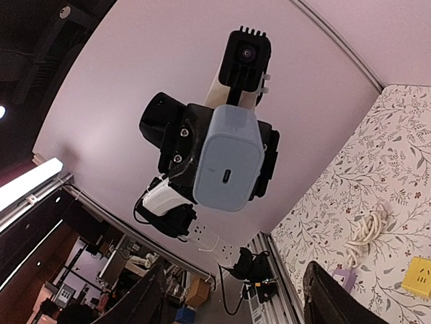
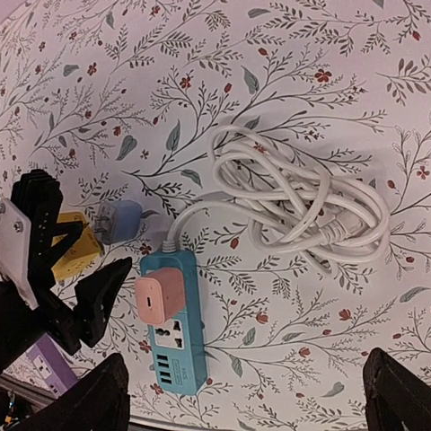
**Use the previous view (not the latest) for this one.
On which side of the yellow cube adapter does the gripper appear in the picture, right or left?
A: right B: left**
B

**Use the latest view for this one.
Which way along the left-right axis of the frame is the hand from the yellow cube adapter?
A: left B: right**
B

